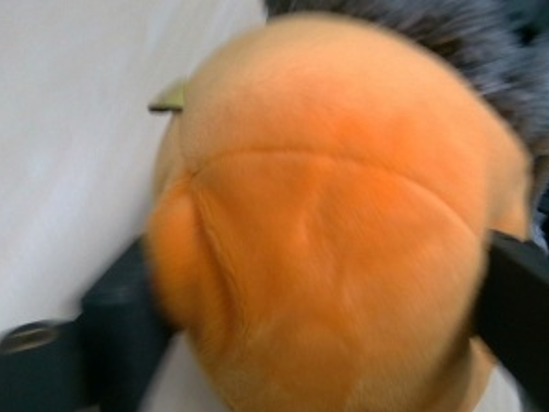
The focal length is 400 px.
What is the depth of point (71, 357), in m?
0.062
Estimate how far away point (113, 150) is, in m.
0.190
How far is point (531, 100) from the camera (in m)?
0.114
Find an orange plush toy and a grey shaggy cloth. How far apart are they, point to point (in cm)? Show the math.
Orange plush toy: pixel (342, 174), depth ~ 7.0 cm
Grey shaggy cloth: pixel (540, 78), depth ~ 11.5 cm
Offset across the image ~ 7.2 cm
Depth offset = 11.5 - 7.0 = 4.5 cm
Straight-line distance = sqrt(offset across the image**2 + depth offset**2) = sqrt(7.2**2 + 4.5**2) = 8.5 cm
